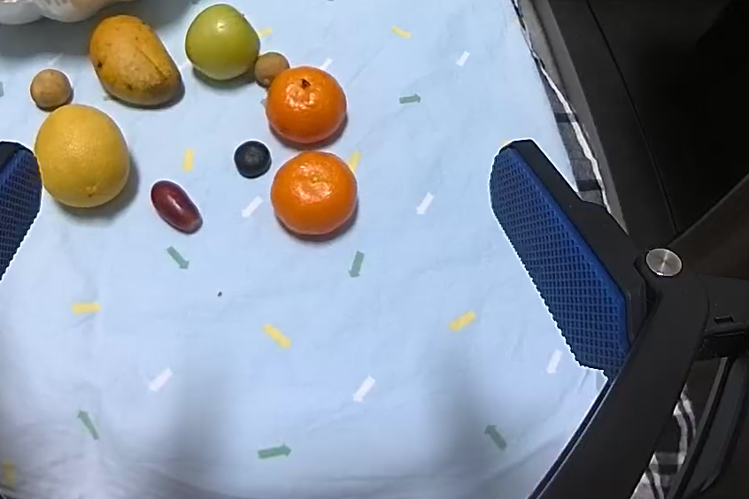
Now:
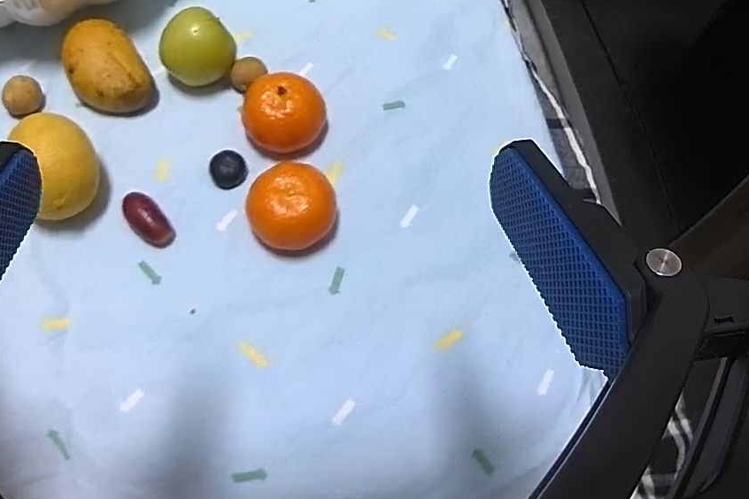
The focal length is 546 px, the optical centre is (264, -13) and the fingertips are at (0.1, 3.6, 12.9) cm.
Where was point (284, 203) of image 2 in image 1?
[308, 189]
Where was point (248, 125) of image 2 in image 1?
[272, 116]
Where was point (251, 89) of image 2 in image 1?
[275, 83]
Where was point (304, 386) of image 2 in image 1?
[325, 366]
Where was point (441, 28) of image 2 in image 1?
[453, 26]
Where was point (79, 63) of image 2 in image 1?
[107, 57]
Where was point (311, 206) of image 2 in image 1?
[333, 192]
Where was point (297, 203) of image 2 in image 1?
[320, 190]
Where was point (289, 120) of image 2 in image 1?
[312, 112]
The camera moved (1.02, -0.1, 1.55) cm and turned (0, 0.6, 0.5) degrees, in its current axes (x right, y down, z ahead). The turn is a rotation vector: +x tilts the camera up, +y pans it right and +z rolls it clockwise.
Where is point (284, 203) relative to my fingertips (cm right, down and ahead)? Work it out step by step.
Match in image 1: (308, 189)
Lens distortion: small
With the camera's turn undone = (308, 189) rotated by (0, -0.6, -0.5) degrees = (304, 188)
Disparity in x = 304 - 284 = 20 px
Pixels from centre = 304 - 264 = 40 px
Depth = (focal length * move right - pixels from centre * move ahead) / disparity = (546 * 1.02 - 40 * 1.55) / 20 = (556.92 - 62) / 20 = 494.92 / 20 = 24.7 cm
Right of the camera: about 1.0 cm
Down from the camera: about 10.4 cm
From the fingertips = (right, down, depth) - fingertips = (1.0, 10.4, 24.7) - (0.1, 3.6, 12.9) = (0.9, 6.8, 11.8) cm
If I closed now, would that point be between the fingertips? no
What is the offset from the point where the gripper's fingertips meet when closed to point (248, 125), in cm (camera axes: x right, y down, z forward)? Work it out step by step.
Match in image 1: (272, 116)
Lens distortion: small
With the camera's turn undone = (272, 116) rotated by (0, -0.6, -0.5) degrees = (267, 116)
Disparity in x = 267 - 248 = 19 px
Pixels from centre = 267 - 264 = 3 px
Depth = (focal length * move right - pixels from centre * move ahead) / disparity = (546 * 1.02 - 3 * 1.55) / 19 = (556.92 - 4.65) / 19 = 552.27 / 19 = 29.1 cm
Right of the camera: about -0.9 cm
Down from the camera: about 7.5 cm
From the fingertips = (right, down, depth) - fingertips = (-0.9, 7.5, 29.1) - (0.1, 3.6, 12.9) = (-1.0, 3.9, 16.2) cm
If I closed now, would that point be between the fingertips? no
